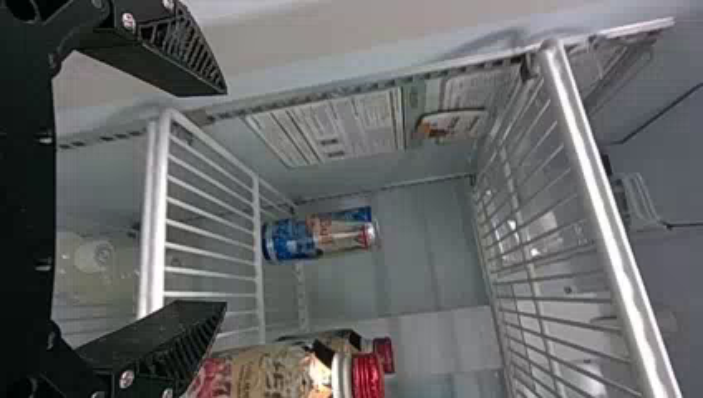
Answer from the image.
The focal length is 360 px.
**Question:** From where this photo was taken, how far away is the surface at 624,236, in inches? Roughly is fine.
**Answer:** Around 8 inches

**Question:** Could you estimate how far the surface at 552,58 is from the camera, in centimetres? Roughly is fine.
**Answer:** Around 23 centimetres

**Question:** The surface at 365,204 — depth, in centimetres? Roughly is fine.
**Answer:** Around 57 centimetres

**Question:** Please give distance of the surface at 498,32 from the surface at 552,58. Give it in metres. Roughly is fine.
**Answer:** Around 0.04 metres

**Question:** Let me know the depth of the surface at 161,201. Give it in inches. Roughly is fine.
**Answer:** Around 10 inches

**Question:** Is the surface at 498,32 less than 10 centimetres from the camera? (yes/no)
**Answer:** No

